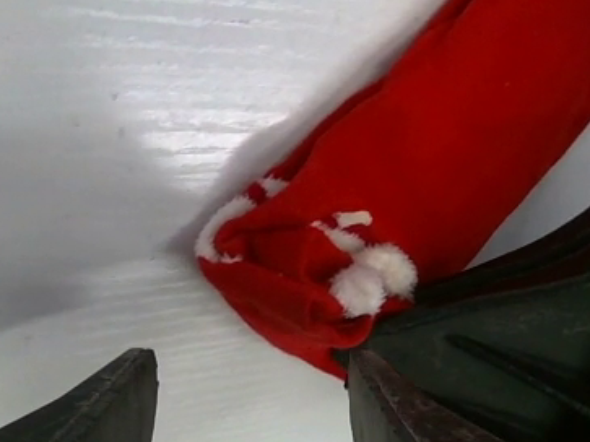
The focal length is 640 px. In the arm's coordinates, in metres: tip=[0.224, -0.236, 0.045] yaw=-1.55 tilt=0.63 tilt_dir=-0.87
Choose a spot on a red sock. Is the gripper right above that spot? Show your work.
Red sock: pixel (407, 177)
Spot straight below the gripper: (187, 292)
Offset right in the picture ≈ 0.066 m
Offset up in the picture ≈ 0.026 m
Picture right, in the arm's axes = (cos(yaw), sin(yaw)) = (cos(-1.55), sin(-1.55)) = (0.021, -1.000)
Picture up, in the arm's axes = (-sin(yaw), cos(yaw)) = (1.000, 0.021)
Move = offset right × picture right + offset up × picture up = 0.066 × (0.021, -1.000) + 0.026 × (1.000, 0.021) = (0.027, -0.065) m
New position = tip + move = (0.224, -0.236) + (0.027, -0.065) = (0.251, -0.301) m
Distance to move = √(0.027² + (-0.065)²) = 0.070 m
Lined up (within 0.02 m)? 0.070 ≥ 0.02, so no
